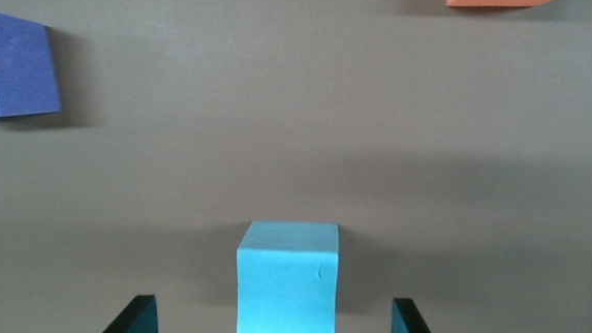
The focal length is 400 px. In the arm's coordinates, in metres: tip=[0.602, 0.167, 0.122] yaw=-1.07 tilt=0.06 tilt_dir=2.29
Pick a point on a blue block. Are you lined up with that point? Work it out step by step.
Blue block: at (286, 260)
Going straight down, the gripper lands at: (293, 237)
Offset right in the picture ≈ -0.003 m
Offset up in the picture ≈ -0.008 m
Picture right, in the arm's axes = (cos(yaw), sin(yaw)) = (cos(-1.07), sin(-1.07)) = (0.480, -0.877)
Picture up, in the arm's axes = (-sin(yaw), cos(yaw)) = (0.877, 0.480)
Move = offset right × picture right + offset up × picture up = -0.003 × (0.480, -0.877) + (-0.008) × (0.877, 0.480) = (-0.008, -0.001) m
Goal = tip + move = (0.602, 0.167) + (-0.008, -0.001) = (0.594, 0.166) m
Length of the move = √((-0.008)² + (-0.001)²) = 0.008 m
Lined up (within 0.02 m)? 0.008 < 0.02, so yes
